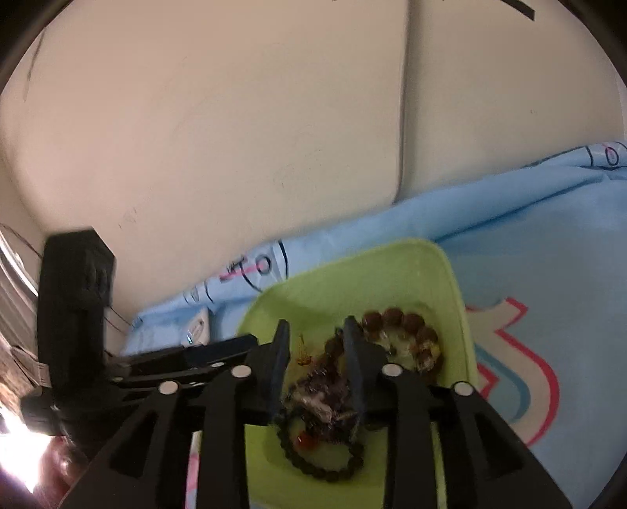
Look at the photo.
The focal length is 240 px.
What distance separates the surface at (289, 147) from the surface at (329, 169)? 0.048 metres
What distance separates the surface at (195, 289) from the surface at (220, 377)? 0.357 metres
What distance separates the surface at (457, 88) from the surface at (396, 143)? 0.089 metres
So how far away from us is the surface at (490, 335) in this picture? 0.124 metres
Judge whether the surface at (195, 289) lies more than 0.83 metres away from the camera. Return a boolean. false
what is distance of the surface at (457, 88) to the camera 0.147 metres
In this picture, how far from the camera is the surface at (289, 147)? 0.224 metres
distance camera the surface at (396, 143) 0.202 metres
